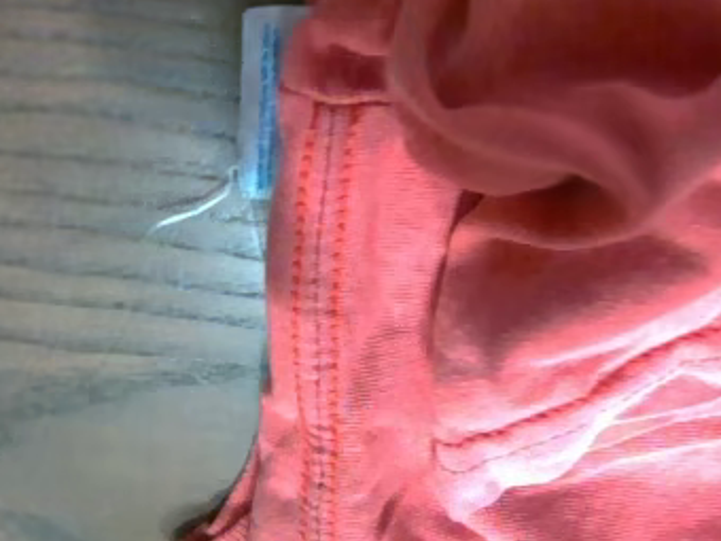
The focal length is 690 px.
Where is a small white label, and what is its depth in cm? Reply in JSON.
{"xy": [270, 22], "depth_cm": 10.6}
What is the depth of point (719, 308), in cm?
11.1
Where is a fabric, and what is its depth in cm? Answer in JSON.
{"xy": [671, 249], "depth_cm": 10.3}
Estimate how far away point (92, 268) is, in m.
0.13
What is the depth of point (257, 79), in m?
0.11
